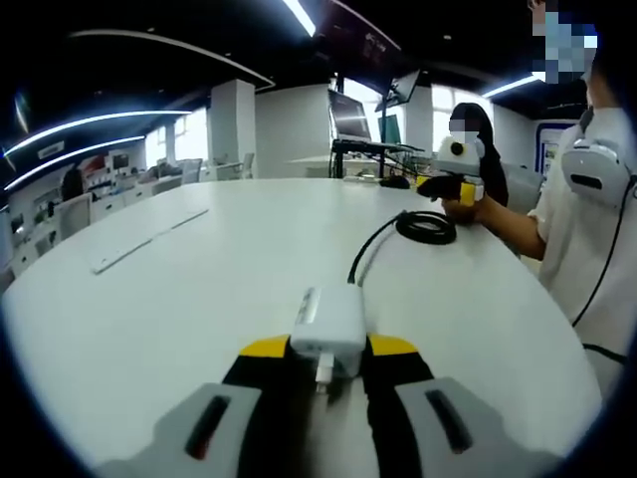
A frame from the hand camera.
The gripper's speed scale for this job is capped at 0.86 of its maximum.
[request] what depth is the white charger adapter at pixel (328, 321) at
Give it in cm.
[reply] approx. 9.7 cm
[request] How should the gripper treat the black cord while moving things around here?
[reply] Move slowly and leave the cord some slack so it doesn't get yanked or snagged.
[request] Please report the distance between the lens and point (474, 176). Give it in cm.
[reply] approx. 27.5 cm
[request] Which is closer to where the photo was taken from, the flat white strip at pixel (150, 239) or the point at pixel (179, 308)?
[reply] the point at pixel (179, 308)
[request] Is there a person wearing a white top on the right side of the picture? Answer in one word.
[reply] Yes
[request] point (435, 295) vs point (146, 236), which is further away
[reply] point (146, 236)
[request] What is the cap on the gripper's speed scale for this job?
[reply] The speed scale is capped at 0.86 of the gripper's maximum.
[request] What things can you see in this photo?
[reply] There is a white tabletop with a white adapter-like block, a coiled black cable and a long thin white strip, plus gripper jaws, people, monitors and office chairs.
